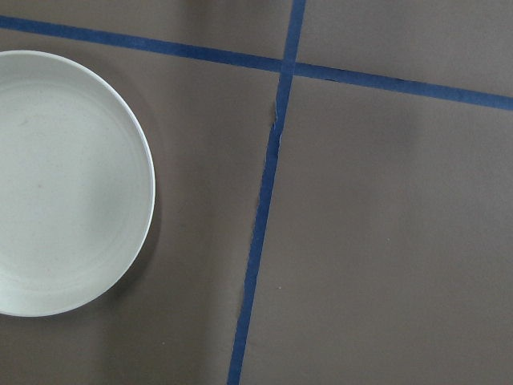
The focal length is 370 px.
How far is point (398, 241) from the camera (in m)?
0.303
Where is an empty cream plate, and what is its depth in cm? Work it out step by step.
Position in the image: (64, 184)
Opposite edges: (77, 63), (77, 307)
Size in pixels = 307 − 63 = 244 px
Real size ≈ 19.2 cm
Depth = focal length × real size ÷ size in pixels = 370 × 19.2 ÷ 244 = 29.1 cm
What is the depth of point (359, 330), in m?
0.308
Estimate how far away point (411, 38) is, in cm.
29.2
